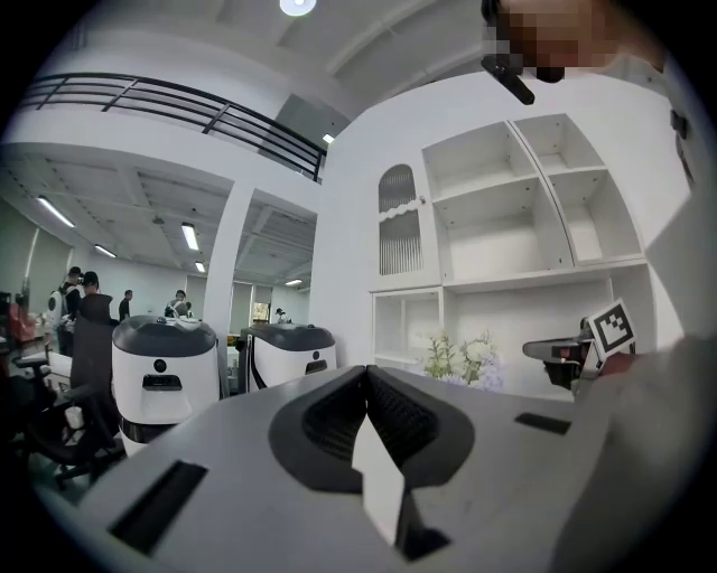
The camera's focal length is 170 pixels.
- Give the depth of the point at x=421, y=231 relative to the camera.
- 58.4 cm
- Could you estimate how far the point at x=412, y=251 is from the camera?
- 59.9 cm
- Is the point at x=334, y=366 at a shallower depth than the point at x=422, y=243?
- no
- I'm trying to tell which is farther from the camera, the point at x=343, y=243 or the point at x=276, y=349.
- the point at x=343, y=243
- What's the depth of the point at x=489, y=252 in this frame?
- 62.7 cm
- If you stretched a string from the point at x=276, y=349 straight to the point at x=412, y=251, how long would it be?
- 84.9 cm
